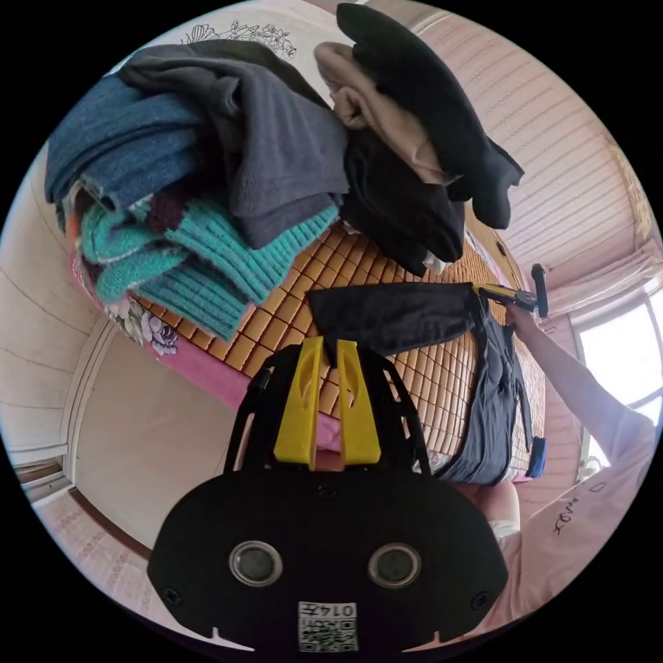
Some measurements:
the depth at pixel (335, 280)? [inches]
Roughly 13.3 inches.
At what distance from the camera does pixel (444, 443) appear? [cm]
It's 34.5 centimetres away.
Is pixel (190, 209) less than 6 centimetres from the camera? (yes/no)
No.
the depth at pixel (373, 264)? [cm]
Around 38.8 centimetres.
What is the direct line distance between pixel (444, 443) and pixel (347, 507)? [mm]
Around 424 millimetres, point to point.
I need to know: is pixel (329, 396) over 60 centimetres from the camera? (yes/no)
No.
